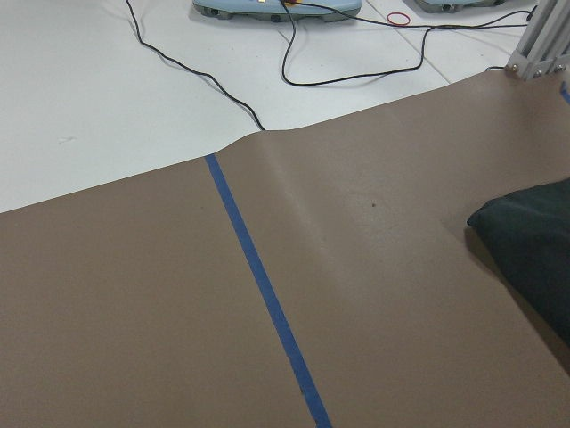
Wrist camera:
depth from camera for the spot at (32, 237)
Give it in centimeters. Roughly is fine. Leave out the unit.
35

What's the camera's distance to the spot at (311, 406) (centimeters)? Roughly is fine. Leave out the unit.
28

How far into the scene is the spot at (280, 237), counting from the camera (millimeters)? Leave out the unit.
356

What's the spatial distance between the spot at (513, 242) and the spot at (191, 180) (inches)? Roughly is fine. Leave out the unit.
11

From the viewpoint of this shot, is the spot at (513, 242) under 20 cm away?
no

